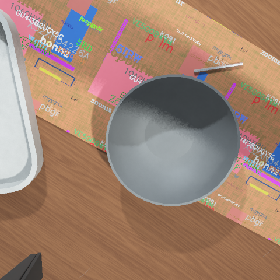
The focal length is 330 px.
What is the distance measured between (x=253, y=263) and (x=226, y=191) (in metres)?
0.126

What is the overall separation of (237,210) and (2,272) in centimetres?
36.5

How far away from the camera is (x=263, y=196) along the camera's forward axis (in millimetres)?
478

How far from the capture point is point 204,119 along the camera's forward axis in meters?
0.444

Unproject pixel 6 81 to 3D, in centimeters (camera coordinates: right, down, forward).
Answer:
(-17.7, -7.8, 44.2)

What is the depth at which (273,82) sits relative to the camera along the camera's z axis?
1.462 ft

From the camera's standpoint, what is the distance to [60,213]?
1.590ft

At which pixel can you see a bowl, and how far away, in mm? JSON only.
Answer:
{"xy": [173, 140], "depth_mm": 457}

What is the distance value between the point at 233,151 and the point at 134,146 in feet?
0.429

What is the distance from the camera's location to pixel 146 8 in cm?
42.7

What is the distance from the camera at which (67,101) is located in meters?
0.450

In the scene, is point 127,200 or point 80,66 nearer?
point 80,66

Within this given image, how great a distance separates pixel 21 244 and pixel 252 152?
36.2cm

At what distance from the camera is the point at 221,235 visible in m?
0.492

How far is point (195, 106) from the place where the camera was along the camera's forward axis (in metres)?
0.440

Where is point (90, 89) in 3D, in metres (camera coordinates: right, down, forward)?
(-0.066, -0.068, 0.447)

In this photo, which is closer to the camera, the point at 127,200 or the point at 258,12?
the point at 258,12
